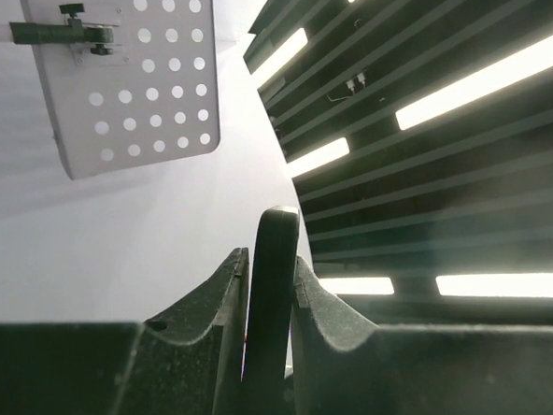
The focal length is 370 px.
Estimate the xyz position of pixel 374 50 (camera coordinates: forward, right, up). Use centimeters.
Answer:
(216.9, 57.4, 92.4)

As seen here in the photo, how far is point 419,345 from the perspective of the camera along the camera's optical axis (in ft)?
0.108

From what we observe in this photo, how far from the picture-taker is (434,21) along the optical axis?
1.824 m

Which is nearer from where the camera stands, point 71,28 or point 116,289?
point 71,28

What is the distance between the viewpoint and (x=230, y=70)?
0.939m

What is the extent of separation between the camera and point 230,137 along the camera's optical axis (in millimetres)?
890

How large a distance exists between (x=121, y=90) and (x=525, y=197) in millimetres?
1782

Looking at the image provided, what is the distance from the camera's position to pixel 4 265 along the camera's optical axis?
0.620 metres

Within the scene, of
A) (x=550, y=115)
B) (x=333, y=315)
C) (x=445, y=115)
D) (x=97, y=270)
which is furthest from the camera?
(x=445, y=115)

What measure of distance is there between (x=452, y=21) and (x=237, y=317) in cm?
209.4

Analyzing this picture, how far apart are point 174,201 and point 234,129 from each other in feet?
0.795

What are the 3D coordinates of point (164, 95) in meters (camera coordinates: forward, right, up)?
(0.608, -0.185, 0.185)

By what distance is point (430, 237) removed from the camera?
208.9cm

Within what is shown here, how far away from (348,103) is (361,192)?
1.892ft

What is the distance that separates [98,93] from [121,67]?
54 millimetres

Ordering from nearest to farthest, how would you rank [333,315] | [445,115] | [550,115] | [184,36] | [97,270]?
1. [333,315]
2. [184,36]
3. [97,270]
4. [550,115]
5. [445,115]

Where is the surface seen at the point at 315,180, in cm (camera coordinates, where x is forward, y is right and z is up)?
(273.9, 28.8, 19.7)

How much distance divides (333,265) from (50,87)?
2.448 metres

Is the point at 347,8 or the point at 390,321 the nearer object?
the point at 347,8

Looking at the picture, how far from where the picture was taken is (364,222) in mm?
2451

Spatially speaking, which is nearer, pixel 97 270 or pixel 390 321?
pixel 97 270

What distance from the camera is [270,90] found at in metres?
2.946

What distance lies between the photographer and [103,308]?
0.683 metres
